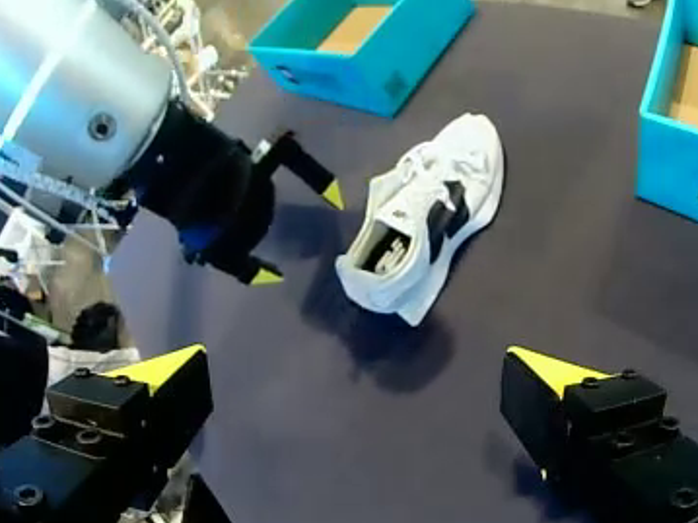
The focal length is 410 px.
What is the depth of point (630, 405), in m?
0.062
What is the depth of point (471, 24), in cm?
70.2
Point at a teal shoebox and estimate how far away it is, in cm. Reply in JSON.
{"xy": [337, 37], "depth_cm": 91.4}
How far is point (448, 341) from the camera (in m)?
0.438
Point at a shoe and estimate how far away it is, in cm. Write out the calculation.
Location: (440, 195)
Edges: (375, 178), (464, 241)
Span in the image = sqrt((464 - 375)^2 + (241 - 178)^2) = 109 px
Actual span ≈ 12.9 cm
Depth = focal length * actual span / span in the image = 410 * 12.9 / 109 = 48.5 cm
